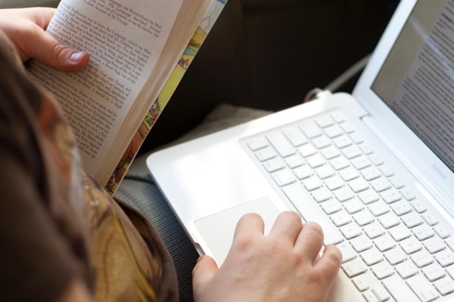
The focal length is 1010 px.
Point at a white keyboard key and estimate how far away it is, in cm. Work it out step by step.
Position in the image: (312, 211)
Opposite edges: (288, 186), (338, 242)
Span in pixels = √((338 - 288)² + (242 - 186)²) = 75 px
True span ≈ 7.9 cm
Distance = focal length · true span / span in pixels = 1010 · 7.9 / 75 = 106.4 cm
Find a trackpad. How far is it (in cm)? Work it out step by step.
Position in the image: (227, 225)
Opposite edges: (200, 242), (272, 202)
Span in pixels = √((272 - 200)² + (242 - 202)²) = 82 px
True span ≈ 8.5 cm
Distance = focal length · true span / span in pixels = 1010 · 8.5 / 82 = 104.7 cm
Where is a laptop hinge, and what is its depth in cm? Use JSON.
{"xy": [434, 192], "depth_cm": 108.2}
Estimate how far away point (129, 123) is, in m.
1.00
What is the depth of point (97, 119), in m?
1.00
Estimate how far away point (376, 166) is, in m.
1.11
